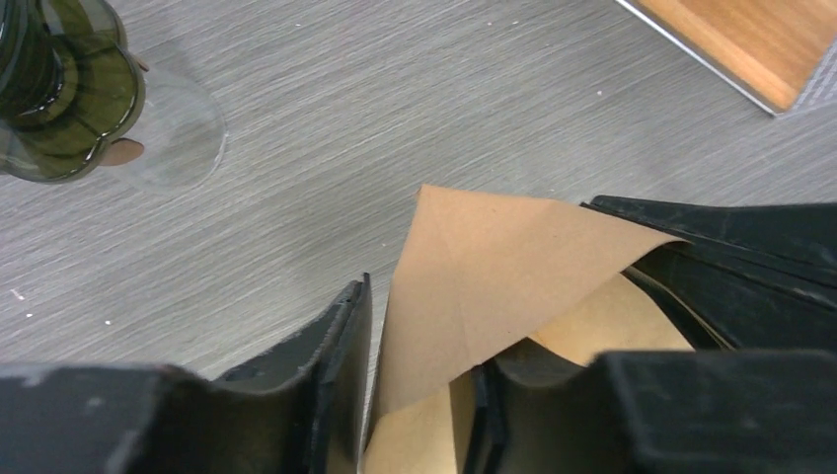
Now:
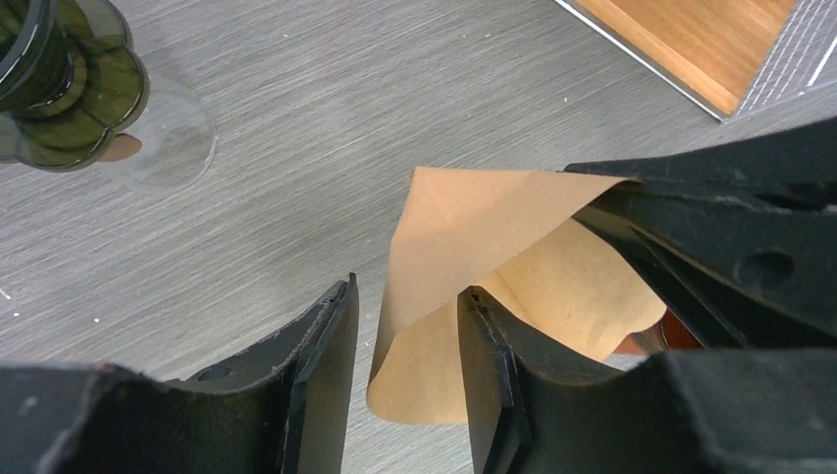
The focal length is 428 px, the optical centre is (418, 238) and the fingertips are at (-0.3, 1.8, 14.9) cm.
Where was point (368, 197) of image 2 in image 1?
[384, 198]
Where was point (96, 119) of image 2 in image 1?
[88, 127]
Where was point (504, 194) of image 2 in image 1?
[518, 229]
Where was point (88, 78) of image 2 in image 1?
[79, 81]
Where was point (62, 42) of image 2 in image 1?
[44, 43]
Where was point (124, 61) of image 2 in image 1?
[120, 61]
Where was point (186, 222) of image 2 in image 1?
[195, 223]
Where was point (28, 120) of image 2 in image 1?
[21, 129]
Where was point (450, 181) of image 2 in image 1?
[458, 206]
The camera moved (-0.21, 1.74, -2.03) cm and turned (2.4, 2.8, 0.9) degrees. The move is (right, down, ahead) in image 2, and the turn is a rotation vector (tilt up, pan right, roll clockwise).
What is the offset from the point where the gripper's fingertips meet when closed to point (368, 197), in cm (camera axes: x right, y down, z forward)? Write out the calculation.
In image 1: (384, 198)
Lens distortion: small
Corrected for the turn = (384, 198) rotated by (-2.4, -2.8, -0.9) degrees = (362, 217)
Parallax in y = 217 - 197 = 20 px
Pixels from centre = 217 - 238 = -21 px
Depth = (focal length * move down - pixels from centre * move ahead) / parallax = (428 * 1.74 - (-21) * (-2.03)) / 20 = (744.72 - 42.63) / 20 = 702.09 / 20 = 35.1 cm
Right of the camera = (x - centre x) * depth / focal length = (368 - 418) * 35.1 / 428 = -4.1 cm
Down from the camera = (y - centre y) * depth / focal length = (197 - 238) * 35.1 / 428 = -3.4 cm
From the fingertips = (right, down, depth) - fingertips = (-4.1, -3.4, 35.1) - (-0.3, 1.8, 14.9) = (-3.8, -5.2, 20.2) cm
Between the fingers? no
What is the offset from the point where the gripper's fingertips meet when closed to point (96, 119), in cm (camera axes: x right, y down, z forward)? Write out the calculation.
In image 1: (88, 127)
Lens distortion: small
Corrected for the turn = (88, 127) rotated by (-2.4, -2.8, -0.9) degrees = (55, 147)
Parallax in x = 55 - 96 = -41 px
Pixels from centre = 55 - 418 = -363 px
Depth = (focal length * move right - pixels from centre * move ahead) / parallax = (428 * (-0.21) - (-363) * (-2.03)) / (-41) = (-89.88 - 736.89) / (-41) = -826.77 / (-41) = 20.2 cm
Right of the camera ~ -15.4 cm
Down from the camera ~ -5.7 cm
From the fingertips = (right, down, depth) - fingertips = (-15.4, -5.7, 20.2) - (-0.3, 1.8, 14.9) = (-15.1, -7.5, 5.3) cm
Between the fingers? no
